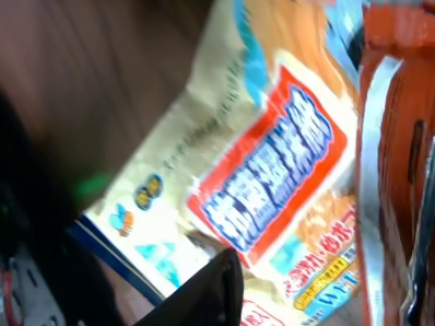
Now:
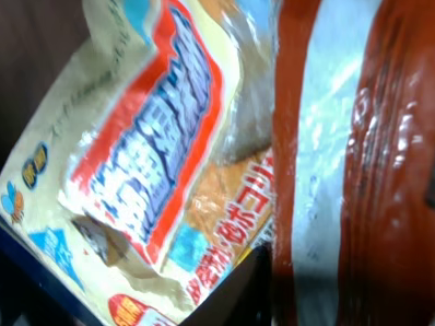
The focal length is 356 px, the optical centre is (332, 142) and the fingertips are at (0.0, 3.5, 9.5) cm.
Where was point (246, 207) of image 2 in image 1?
[347, 225]
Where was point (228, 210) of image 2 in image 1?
[333, 227]
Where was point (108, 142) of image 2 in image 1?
[221, 175]
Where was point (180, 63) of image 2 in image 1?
[289, 121]
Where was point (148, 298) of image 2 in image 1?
[248, 293]
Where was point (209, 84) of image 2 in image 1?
[327, 141]
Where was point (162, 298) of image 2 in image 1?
[260, 293]
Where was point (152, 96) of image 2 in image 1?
[260, 142]
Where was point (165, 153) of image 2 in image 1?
[269, 184]
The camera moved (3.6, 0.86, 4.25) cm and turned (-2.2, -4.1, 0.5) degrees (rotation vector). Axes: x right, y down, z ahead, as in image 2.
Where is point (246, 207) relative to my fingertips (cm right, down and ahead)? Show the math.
Match in image 1: (347, 225)
Lens distortion: small
Corrected for the turn = (347, 225) rotated by (2.2, 4.1, -0.5) degrees = (373, 211)
Parallax in x = 373 - 246 = 127 px
Pixels from centre = 373 - 332 = 41 px
Depth = (focal length * move right - pixels from centre * move ahead) / parallax = (356 * 3.6 - 41 * 4.25) / 127 = (1281.6 - 174.25) / 127 = 1107.35 / 127 = 8.7 cm
Right of the camera = (x - centre x) * depth / focal length = (246 - 332) * 8.7 / 356 = -2.1 cm
Down from the camera = (y - centre y) * depth / focal length = (207 - 142) * 8.7 / 356 = 1.6 cm
Offset = (right, down, depth) - fingertips = (-2.1, 1.6, 8.7) - (0.0, 3.5, 9.5) = (-2.1, -1.9, -0.8) cm
Between the fingers? no
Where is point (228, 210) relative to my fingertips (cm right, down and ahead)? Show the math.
Match in image 1: (333, 227)
Lens distortion: small
Corrected for the turn = (333, 227) rotated by (2.2, 4.1, -0.5) degrees = (359, 213)
Parallax in x = 359 - 228 = 131 px
Pixels from centre = 359 - 332 = 27 px
Depth = (focal length * move right - pixels from centre * move ahead) / parallax = (356 * 3.6 - 27 * 4.25) / 131 = (1281.6 - 114.75) / 131 = 1166.85 / 131 = 8.9 cm
Right of the camera = (x - centre x) * depth / focal length = (228 - 332) * 8.9 / 356 = -2.6 cm
Down from the camera = (y - centre y) * depth / focal length = (210 - 142) * 8.9 / 356 = 1.7 cm
Offset = (right, down, depth) - fingertips = (-2.6, 1.7, 8.9) - (0.0, 3.5, 9.5) = (-2.6, -1.8, -0.6) cm
Between the fingers? no
